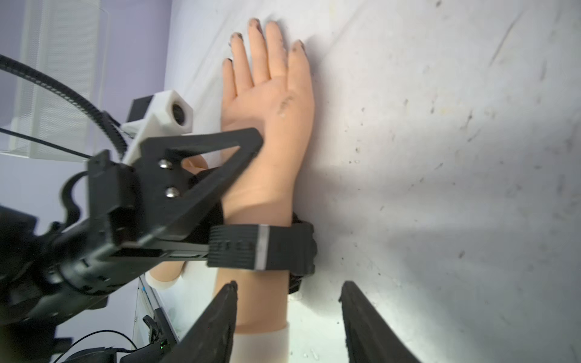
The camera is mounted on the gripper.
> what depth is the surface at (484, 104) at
It's about 0.089 metres away.
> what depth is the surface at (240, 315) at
It's about 0.107 metres away.
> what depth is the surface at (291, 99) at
It's about 0.128 metres away.
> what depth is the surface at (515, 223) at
It's about 0.081 metres away.
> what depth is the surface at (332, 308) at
It's about 0.137 metres away.
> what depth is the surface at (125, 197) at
It's about 0.116 metres away.
